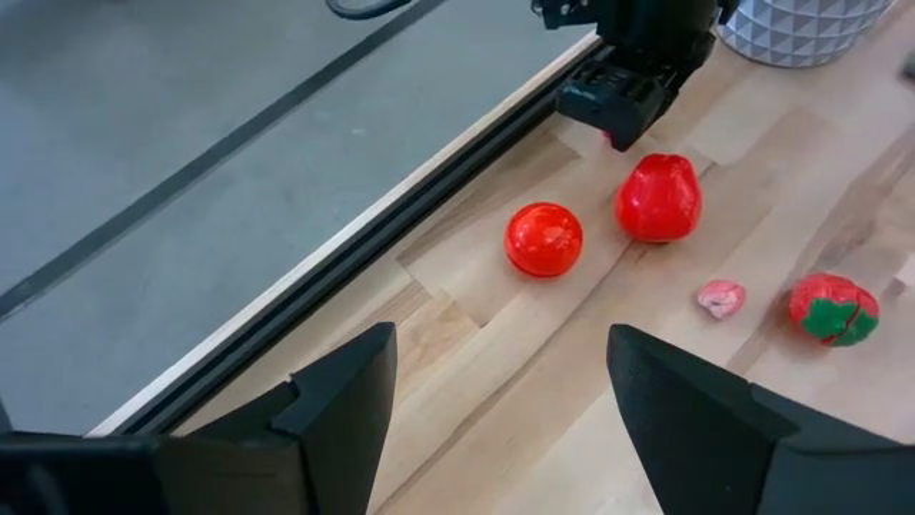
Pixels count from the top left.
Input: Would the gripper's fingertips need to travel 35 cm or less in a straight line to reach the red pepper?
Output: Yes
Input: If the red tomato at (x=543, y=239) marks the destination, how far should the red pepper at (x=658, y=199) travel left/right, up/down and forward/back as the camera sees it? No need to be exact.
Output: Left 8 cm, down 3 cm, forward 0 cm
